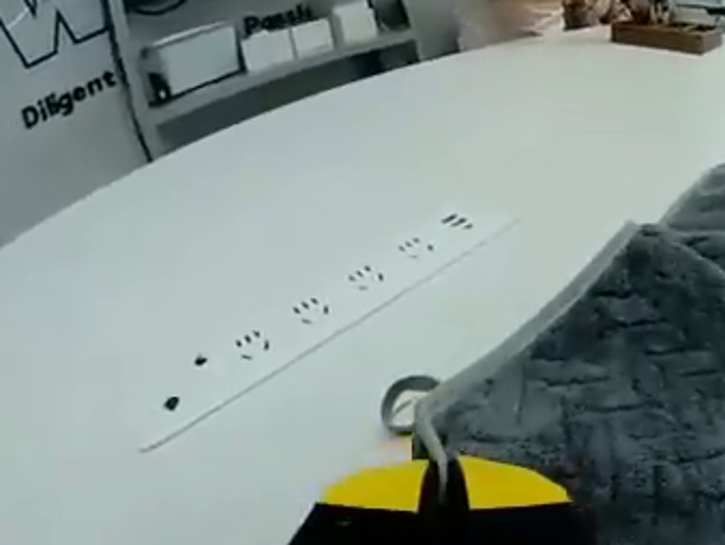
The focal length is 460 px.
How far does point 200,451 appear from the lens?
0.201 metres

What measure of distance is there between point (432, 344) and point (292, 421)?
3.16 inches

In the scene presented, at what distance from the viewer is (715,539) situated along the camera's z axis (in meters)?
0.090

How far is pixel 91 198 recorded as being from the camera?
2.078 ft

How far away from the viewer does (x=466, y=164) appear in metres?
0.404

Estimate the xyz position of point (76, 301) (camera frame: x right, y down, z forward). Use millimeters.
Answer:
(-270, 28, 362)

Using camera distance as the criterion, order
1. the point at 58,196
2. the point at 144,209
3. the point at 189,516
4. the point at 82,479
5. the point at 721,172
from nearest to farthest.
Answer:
1. the point at 189,516
2. the point at 82,479
3. the point at 721,172
4. the point at 144,209
5. the point at 58,196

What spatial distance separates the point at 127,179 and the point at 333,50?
1729 mm

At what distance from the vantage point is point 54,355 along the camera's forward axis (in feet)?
0.980

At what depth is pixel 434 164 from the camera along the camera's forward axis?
16.50 inches

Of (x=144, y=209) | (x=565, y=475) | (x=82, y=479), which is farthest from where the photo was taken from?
(x=144, y=209)

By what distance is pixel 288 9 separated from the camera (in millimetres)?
2302

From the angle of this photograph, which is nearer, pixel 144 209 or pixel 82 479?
pixel 82 479

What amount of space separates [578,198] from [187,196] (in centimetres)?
41.9

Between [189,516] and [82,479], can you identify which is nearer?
[189,516]

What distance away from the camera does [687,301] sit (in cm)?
18.1

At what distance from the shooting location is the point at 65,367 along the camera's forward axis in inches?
11.10

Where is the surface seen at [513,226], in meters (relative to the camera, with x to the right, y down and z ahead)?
(0.104, -0.032, 0.302)

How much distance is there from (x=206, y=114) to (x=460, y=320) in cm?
224.8

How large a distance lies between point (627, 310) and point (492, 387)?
8.2 centimetres

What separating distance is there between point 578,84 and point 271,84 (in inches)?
79.02

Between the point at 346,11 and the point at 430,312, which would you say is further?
the point at 346,11

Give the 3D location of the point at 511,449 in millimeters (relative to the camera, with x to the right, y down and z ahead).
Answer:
(52, 65, 149)
